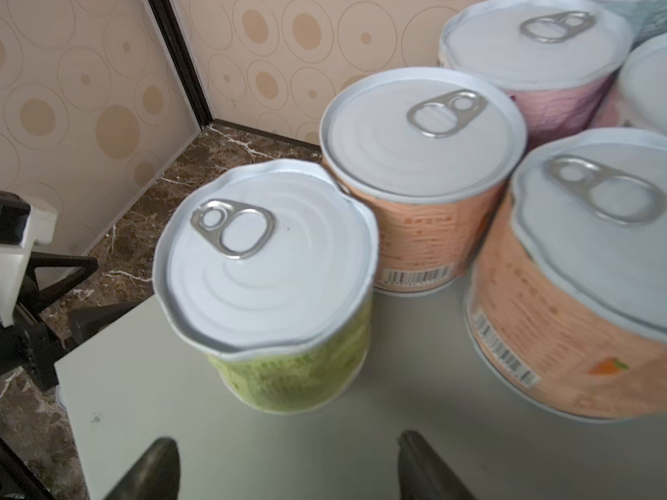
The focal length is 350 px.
the salmon can lateral side vs the fingertips: right
gripper advance to level with the salmon can (cm): 6.2
vertical TCP jog to the salmon can in wrist frame (cm): 5.6 up
